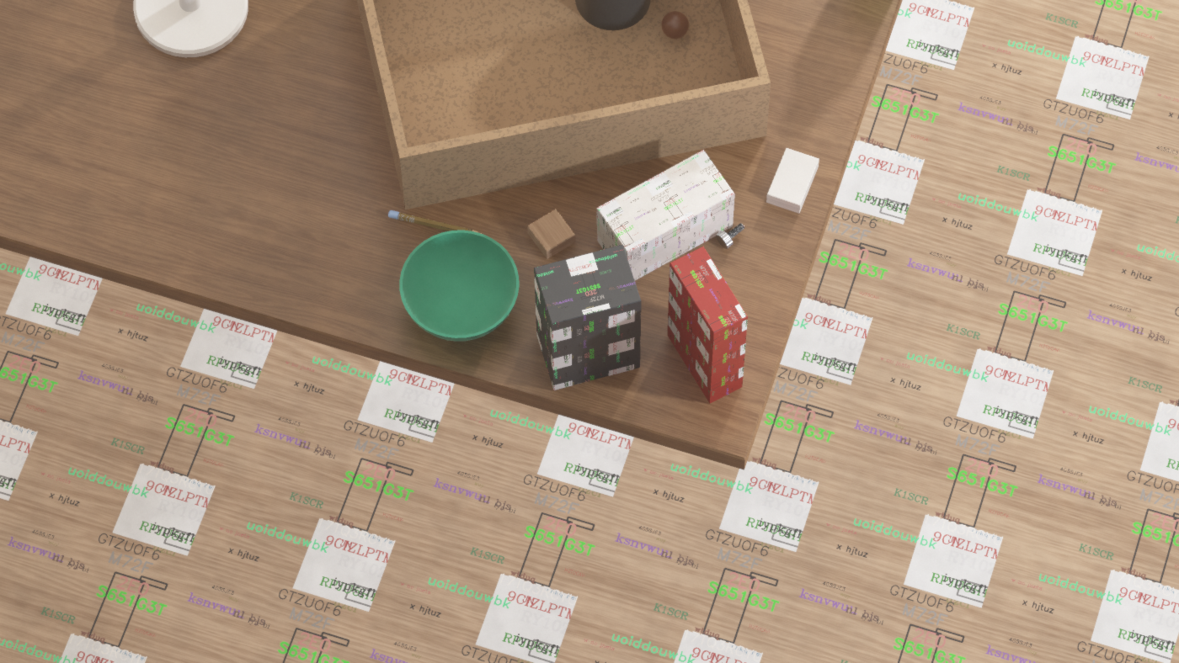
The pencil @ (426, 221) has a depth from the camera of 4.1 m.
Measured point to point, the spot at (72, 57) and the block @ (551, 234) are 0.6 m apart.
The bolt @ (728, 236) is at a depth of 4.1 m.
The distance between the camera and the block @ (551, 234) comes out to 4.1 m.
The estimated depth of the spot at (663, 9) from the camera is 4.2 m.
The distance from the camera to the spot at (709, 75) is 4.2 m.
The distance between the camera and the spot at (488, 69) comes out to 4.2 m.
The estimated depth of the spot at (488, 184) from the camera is 4.1 m.
